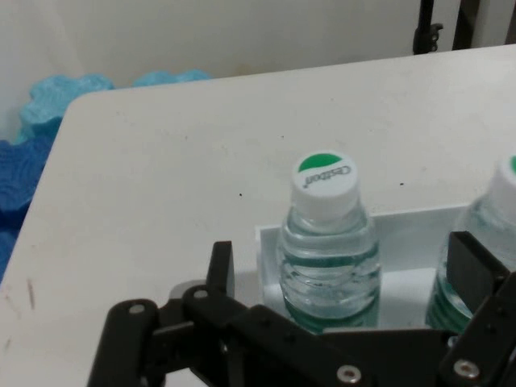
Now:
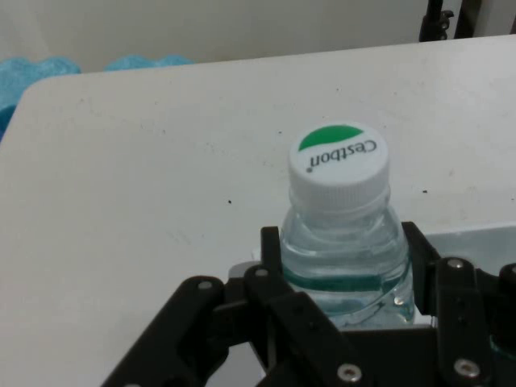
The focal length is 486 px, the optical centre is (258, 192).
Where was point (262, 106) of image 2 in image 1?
[268, 115]
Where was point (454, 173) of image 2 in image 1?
[427, 169]
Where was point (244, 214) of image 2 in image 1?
[252, 205]
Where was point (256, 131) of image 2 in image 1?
[263, 136]
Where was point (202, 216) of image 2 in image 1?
[218, 207]
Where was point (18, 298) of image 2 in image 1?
[74, 272]
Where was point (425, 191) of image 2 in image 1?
[402, 184]
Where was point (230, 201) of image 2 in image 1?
[240, 194]
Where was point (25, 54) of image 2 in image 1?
[61, 69]
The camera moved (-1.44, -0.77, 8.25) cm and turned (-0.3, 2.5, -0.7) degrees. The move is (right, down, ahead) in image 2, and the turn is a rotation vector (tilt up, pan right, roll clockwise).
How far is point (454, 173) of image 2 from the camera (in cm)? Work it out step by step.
In image 1: (427, 169)
Lens distortion: small
Without the rotation = (427, 169) rotated by (0.3, -2.5, 0.7) degrees = (404, 169)
Parallax in x = 404 - 454 = -50 px
Pixels from centre = 404 - 258 = 146 px
Depth = (focal length · move right - pixels from centre · move ahead) / parallax = (486 · (-1.44) - 146 · 8.25) / (-50) = (-699.84 - 1204.5) / (-50) = -1904.34 / (-50) = 38.1 cm
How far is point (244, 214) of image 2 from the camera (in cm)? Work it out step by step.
In image 1: (252, 205)
Lens distortion: small
Without the rotation = (252, 205) rotated by (0.3, -2.5, 0.7) degrees = (231, 202)
Parallax in x = 231 - 244 = -13 px
Pixels from centre = 231 - 258 = -27 px
Depth = (focal length · move right - pixels from centre · move ahead) / parallax = (486 · (-1.44) - (-27) · 8.25) / (-13) = (-699.84 - (-222.75)) / (-13) = -477.09 / (-13) = 36.7 cm
